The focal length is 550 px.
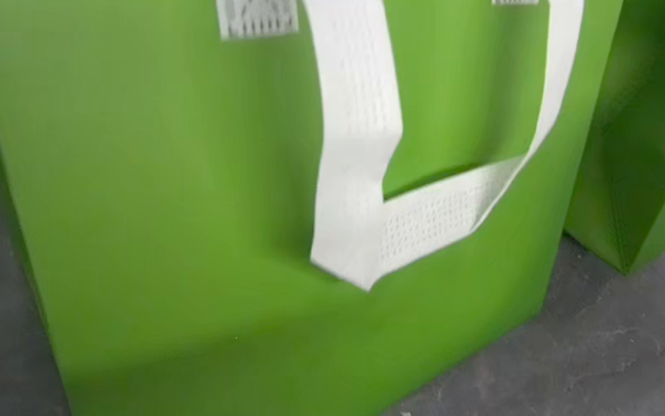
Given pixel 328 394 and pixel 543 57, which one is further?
pixel 328 394

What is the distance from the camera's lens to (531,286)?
0.315 meters

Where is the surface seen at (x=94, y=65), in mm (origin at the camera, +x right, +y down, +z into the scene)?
(-49, -29, 126)

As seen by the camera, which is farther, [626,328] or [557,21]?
[626,328]

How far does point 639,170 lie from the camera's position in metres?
0.339

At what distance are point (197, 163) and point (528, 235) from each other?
192 mm

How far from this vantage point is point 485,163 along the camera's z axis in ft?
0.702

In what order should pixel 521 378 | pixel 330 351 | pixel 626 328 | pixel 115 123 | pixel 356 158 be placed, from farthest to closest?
1. pixel 626 328
2. pixel 521 378
3. pixel 330 351
4. pixel 356 158
5. pixel 115 123

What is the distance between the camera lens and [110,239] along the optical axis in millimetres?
145

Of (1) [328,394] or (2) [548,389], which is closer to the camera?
(1) [328,394]

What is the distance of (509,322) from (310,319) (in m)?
0.168

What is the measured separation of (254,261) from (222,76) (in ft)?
0.184

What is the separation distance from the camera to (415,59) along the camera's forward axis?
0.174 metres

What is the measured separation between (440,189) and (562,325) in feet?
0.720

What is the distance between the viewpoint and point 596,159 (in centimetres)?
37.6

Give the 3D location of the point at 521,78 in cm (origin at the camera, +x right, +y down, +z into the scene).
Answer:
(7.3, -4.7, 20.3)

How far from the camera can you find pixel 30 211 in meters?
0.132

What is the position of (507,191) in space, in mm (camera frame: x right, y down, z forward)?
(79, -7, 239)

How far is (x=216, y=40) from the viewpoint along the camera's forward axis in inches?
5.41

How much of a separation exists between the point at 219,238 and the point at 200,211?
11 millimetres

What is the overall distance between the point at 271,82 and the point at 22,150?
0.057 metres

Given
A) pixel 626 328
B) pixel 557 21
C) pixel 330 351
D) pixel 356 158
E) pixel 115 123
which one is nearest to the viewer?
pixel 115 123

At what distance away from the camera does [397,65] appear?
0.561 ft
